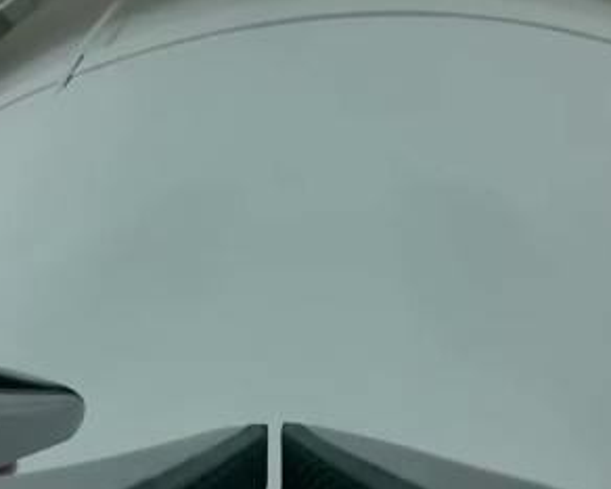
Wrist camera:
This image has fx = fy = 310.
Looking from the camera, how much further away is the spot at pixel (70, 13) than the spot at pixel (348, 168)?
110.8 cm.

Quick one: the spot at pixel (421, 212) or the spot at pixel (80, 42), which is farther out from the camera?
The spot at pixel (80, 42).

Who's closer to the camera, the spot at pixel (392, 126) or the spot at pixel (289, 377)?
The spot at pixel (289, 377).

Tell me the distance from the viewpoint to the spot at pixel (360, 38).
86.4 cm.

